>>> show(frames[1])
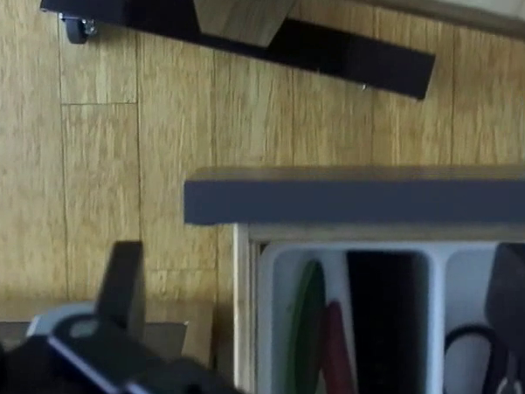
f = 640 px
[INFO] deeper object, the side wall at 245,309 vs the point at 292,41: the point at 292,41
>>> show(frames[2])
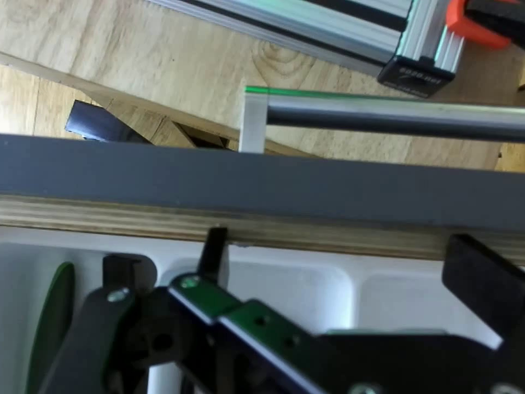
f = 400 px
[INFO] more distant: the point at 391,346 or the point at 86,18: the point at 86,18
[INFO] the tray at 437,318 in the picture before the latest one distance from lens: 364 mm
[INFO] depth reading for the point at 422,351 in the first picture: 374 mm
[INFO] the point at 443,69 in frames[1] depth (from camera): 1198 mm
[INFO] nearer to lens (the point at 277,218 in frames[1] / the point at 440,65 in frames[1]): the point at 277,218 in frames[1]
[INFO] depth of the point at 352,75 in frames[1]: 1154 mm
